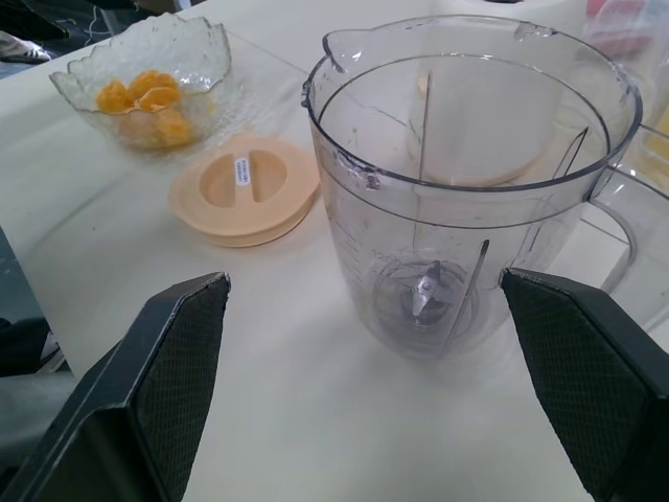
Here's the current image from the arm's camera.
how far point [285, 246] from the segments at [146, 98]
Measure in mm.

238 mm

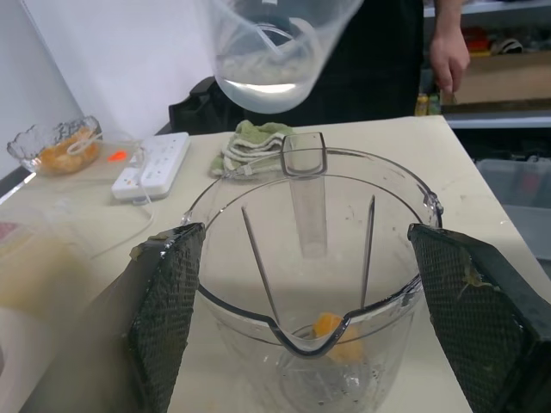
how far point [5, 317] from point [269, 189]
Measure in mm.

318 mm

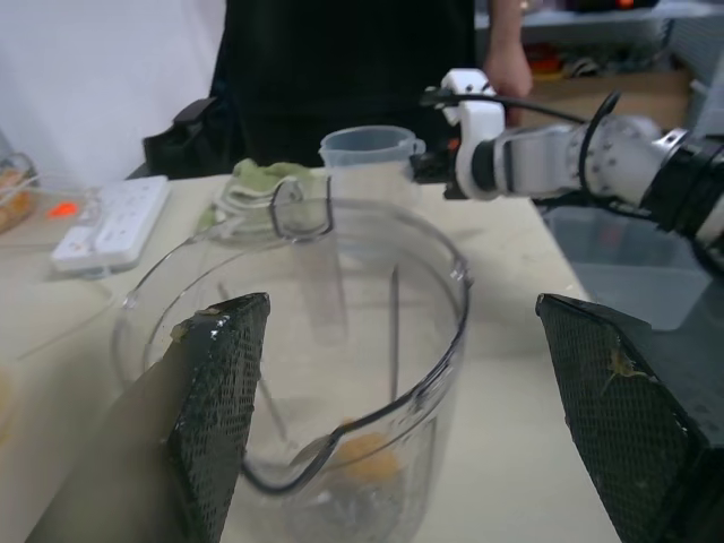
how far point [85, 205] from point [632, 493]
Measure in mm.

721 mm

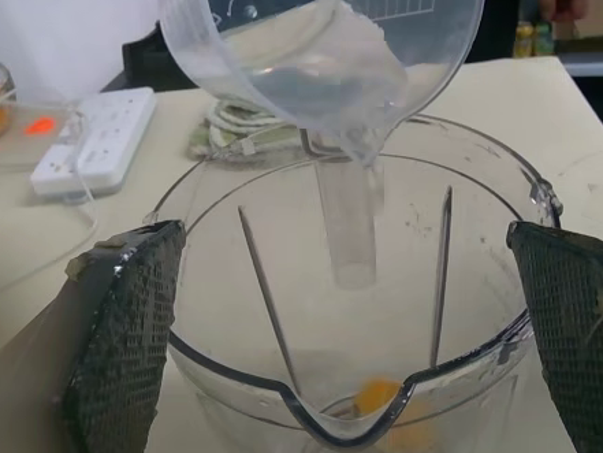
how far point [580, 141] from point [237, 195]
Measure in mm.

397 mm

